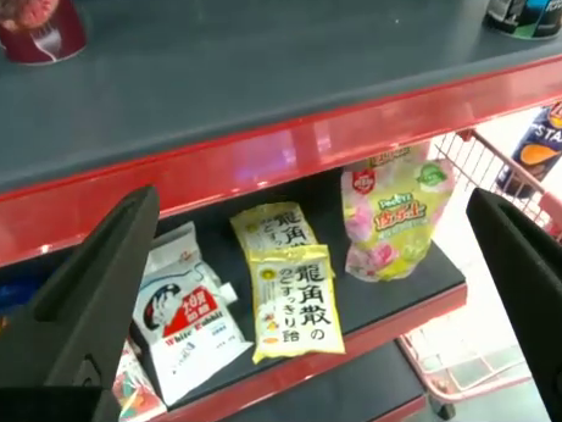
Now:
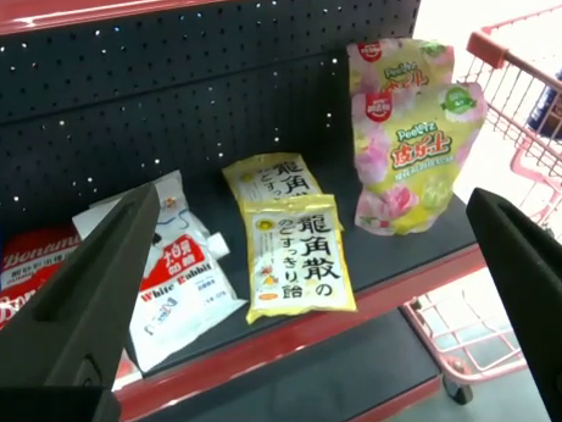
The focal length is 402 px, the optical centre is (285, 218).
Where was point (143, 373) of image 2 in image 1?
[167, 407]
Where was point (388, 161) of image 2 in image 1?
[372, 225]
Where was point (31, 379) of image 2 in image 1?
on the gripper
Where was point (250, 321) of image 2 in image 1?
[256, 361]
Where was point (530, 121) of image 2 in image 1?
[497, 181]
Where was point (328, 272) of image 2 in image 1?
[321, 318]
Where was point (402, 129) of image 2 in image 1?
[384, 199]
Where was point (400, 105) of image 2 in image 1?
[382, 179]
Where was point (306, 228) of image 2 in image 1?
[303, 278]
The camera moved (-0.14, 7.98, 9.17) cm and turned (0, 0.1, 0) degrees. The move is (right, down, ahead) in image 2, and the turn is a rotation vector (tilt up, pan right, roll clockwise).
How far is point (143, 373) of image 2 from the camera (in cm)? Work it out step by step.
Match in image 1: (167, 407)
Lens distortion: small
Without the rotation = (167, 407) rotated by (0, -0.1, 0) degrees = (166, 407)
Disparity in y = 407 - 373 = 34 px
Pixels from centre = 407 - 218 = 189 px
Depth = (focal length × move down - pixels from centre × move ahead) / disparity = (402 × 7.98 - 189 × 9.17) / 34 = (3207.96 - 1733.13) / 34 = 1474.83 / 34 = 43.4 cm
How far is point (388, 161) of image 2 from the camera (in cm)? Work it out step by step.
Match in image 1: (372, 225)
Lens distortion: small
Without the rotation = (372, 225) rotated by (0, -0.1, 0) degrees = (371, 225)
Disparity in y = 225 - 161 = 64 px
Pixels from centre = 225 - 218 = 7 px
Depth = (focal length × move down - pixels from centre × move ahead) / disparity = (402 × 7.98 - 7 × 9.17) / 64 = (3207.96 - 64.19) / 64 = 3143.77 / 64 = 49.1 cm
